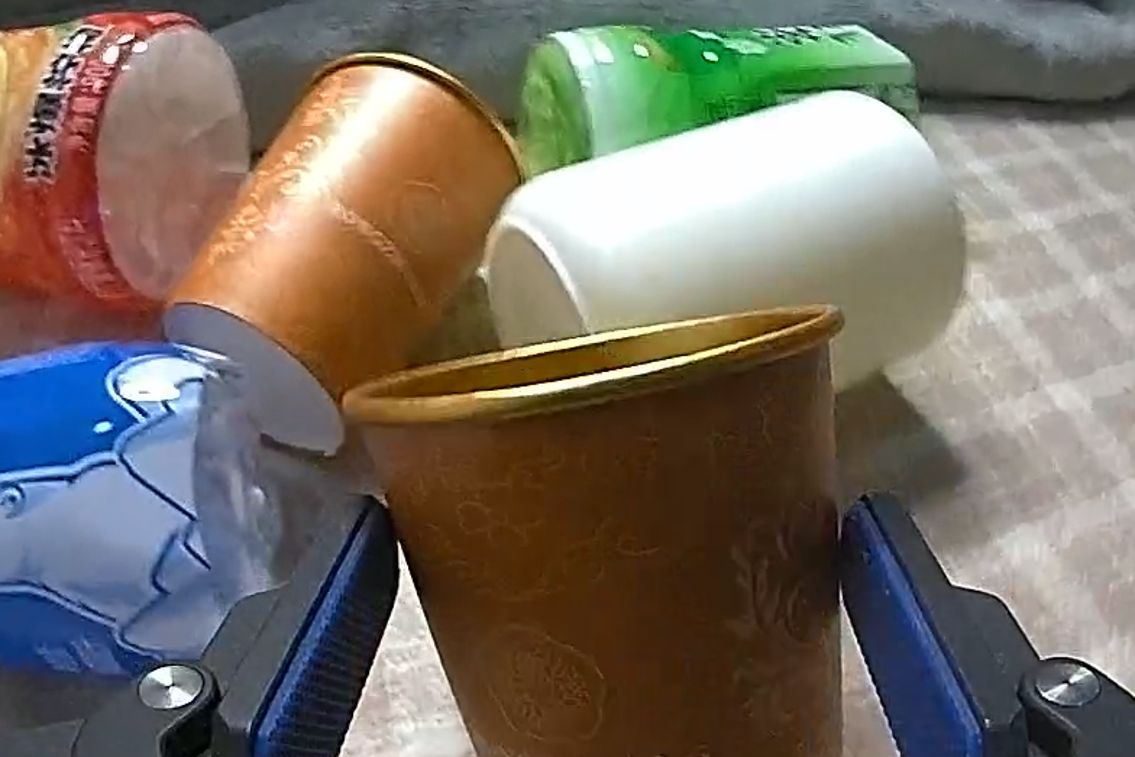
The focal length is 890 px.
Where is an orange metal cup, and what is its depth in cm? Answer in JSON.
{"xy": [359, 223], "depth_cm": 19.0}
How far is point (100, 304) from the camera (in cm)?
20.9
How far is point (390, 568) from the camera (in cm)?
11.5
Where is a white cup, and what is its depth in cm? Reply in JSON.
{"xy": [801, 203], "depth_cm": 18.4}
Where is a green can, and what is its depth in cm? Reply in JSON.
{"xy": [608, 86], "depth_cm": 23.2}
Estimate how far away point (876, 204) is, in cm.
18.9
